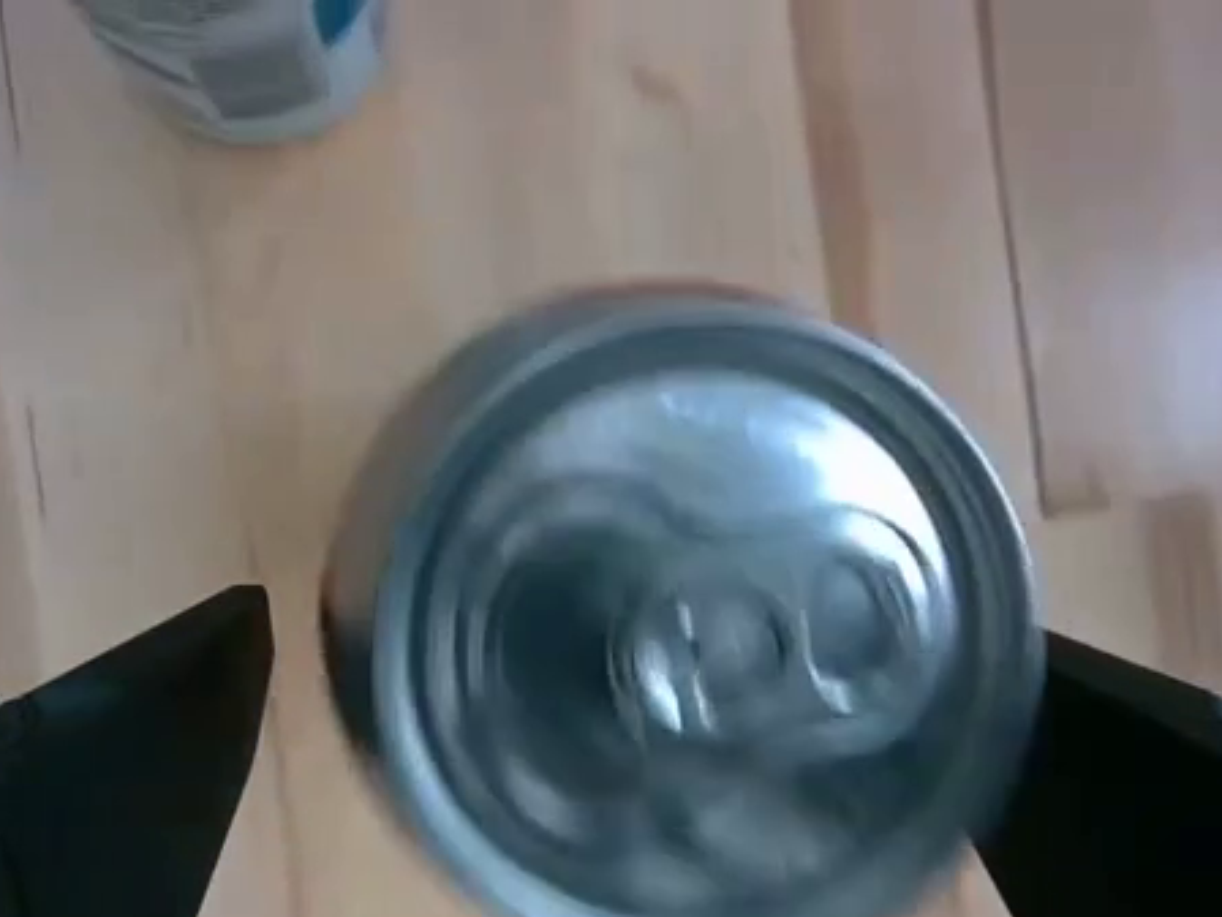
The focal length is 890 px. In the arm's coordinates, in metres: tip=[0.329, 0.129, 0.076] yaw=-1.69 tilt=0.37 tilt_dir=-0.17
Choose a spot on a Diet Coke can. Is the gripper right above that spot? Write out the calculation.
Diet Coke can: at (684, 632)
Going straight down, the gripper lands at: (605, 629)
Gap right in the image ~ 0.001 m
Gap up in the image ~ 0.006 m
Image right, in the arm's axes = (cos(yaw), sin(yaw)) = (cos(-1.69), sin(-1.69)) = (-0.119, -0.993)
Image up, in the arm's axes = (-sin(yaw), cos(yaw)) = (0.993, -0.119)
Move = gap right * image right + gap up * image up = 0.001 * (-0.119, -0.993) + 0.006 * (0.993, -0.119) = (0.006, -0.002) m
Target = tip + move = (0.329, 0.129) + (0.006, -0.002) = (0.335, 0.127) m
Distance to move = sqrt(0.006**2 + (-0.002)**2) = 0.006 m
Lined up (within 0.02 m)? 0.006 < 0.02, so yes
